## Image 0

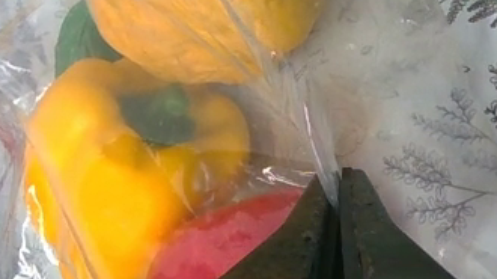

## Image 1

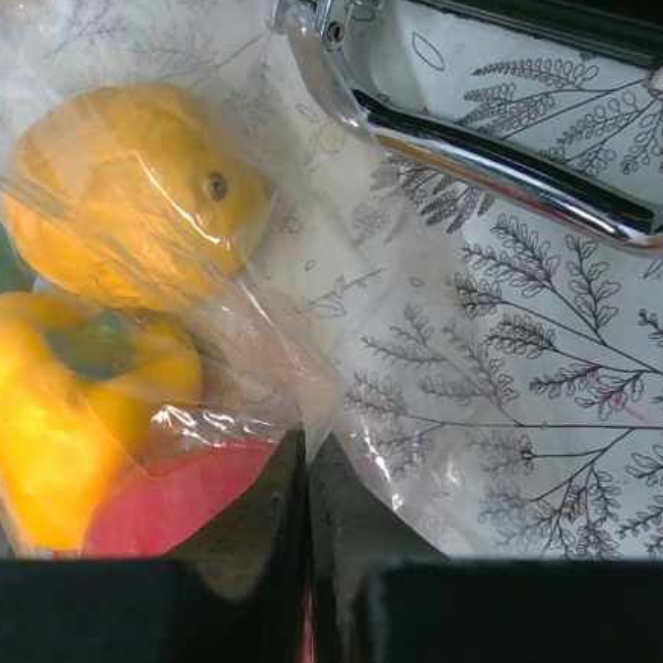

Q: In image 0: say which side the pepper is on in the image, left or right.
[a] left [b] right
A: [a]
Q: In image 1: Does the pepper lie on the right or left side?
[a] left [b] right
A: [a]
